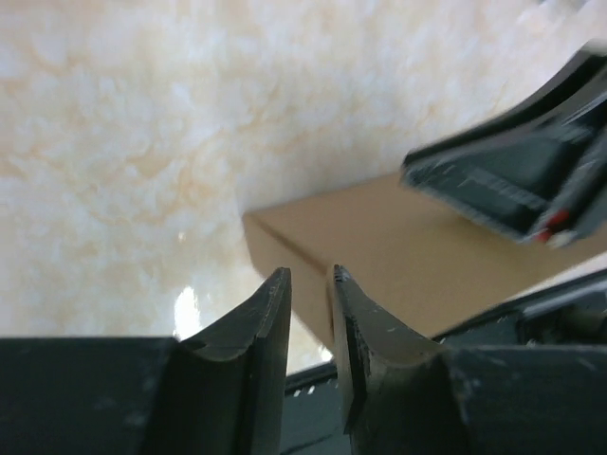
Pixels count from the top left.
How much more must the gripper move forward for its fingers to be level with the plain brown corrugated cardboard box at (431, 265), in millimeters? The plain brown corrugated cardboard box is 49 millimetres ahead.
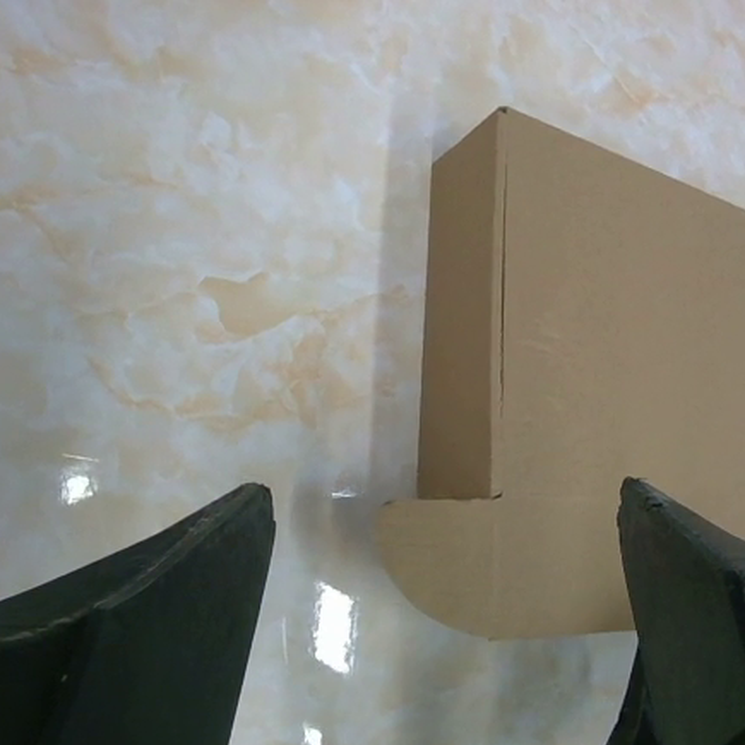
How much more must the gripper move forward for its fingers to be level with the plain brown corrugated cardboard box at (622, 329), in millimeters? The plain brown corrugated cardboard box is 165 millimetres ahead.
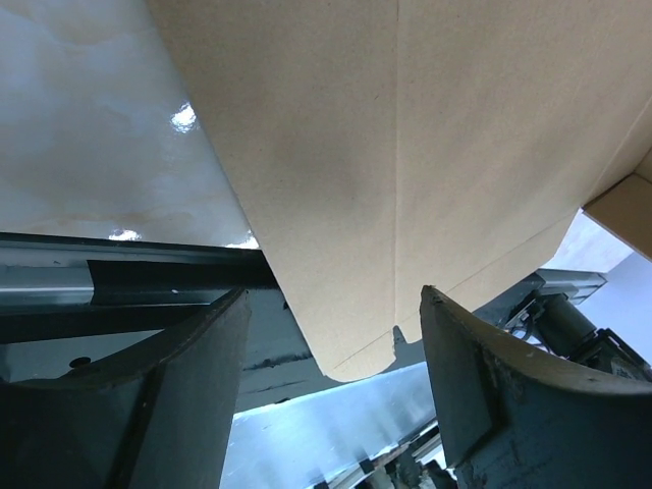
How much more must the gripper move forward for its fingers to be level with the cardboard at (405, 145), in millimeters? The cardboard at (405, 145) is 44 millimetres ahead.
